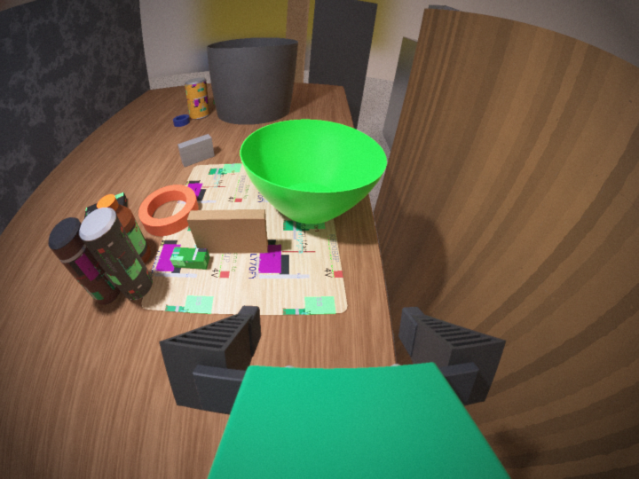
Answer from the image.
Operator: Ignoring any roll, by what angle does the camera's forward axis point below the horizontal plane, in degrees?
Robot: ~48 deg
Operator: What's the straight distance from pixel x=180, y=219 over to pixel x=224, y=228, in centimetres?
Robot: ~10.8 centimeters
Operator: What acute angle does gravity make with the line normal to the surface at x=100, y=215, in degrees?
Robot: ~0 deg
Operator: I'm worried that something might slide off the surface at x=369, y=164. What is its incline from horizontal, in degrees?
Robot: ~67 deg
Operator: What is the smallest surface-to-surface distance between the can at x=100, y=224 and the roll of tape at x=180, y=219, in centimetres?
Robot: ~7.3 centimeters
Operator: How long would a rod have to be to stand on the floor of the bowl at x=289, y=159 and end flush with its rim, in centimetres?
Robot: ~10.9 centimeters
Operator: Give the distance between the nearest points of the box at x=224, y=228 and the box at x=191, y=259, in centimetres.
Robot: ~0.5 centimeters
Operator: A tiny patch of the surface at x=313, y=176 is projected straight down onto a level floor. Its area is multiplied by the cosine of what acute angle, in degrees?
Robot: ~53 deg
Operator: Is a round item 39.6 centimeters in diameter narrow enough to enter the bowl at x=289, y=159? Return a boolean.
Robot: false
